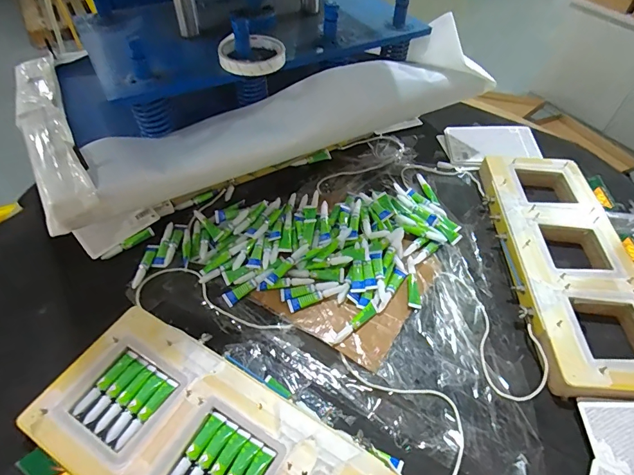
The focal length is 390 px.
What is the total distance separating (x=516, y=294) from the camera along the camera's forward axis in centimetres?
56.6

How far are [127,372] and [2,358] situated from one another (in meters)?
0.18

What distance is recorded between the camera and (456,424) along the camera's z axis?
0.46 meters

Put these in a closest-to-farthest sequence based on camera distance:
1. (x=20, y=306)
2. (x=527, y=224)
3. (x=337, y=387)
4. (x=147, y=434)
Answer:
1. (x=147, y=434)
2. (x=337, y=387)
3. (x=20, y=306)
4. (x=527, y=224)

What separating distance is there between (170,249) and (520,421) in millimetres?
526

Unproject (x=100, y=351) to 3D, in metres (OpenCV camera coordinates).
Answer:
(-0.258, 0.137, 0.466)

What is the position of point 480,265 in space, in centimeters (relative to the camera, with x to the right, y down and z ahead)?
(25.4, 4.3, 60.6)

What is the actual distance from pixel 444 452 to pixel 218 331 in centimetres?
31.1

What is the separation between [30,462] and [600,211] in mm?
828

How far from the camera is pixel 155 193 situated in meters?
0.50

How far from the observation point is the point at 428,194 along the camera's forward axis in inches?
27.57

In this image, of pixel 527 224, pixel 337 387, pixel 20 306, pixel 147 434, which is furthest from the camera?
pixel 527 224

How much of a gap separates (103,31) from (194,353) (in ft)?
1.68

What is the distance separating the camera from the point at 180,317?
539 mm

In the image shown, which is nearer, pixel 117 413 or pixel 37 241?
pixel 117 413

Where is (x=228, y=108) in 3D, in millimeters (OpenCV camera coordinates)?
(-127, -186, 560)

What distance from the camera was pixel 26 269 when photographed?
0.57 m

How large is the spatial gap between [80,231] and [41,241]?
6.8 centimetres

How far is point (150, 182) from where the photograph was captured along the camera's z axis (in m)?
0.49

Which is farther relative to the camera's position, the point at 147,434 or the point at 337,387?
the point at 337,387

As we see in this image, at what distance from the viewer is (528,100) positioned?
204.9 cm

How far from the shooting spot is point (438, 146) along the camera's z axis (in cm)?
79.0

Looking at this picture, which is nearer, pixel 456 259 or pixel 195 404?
pixel 195 404
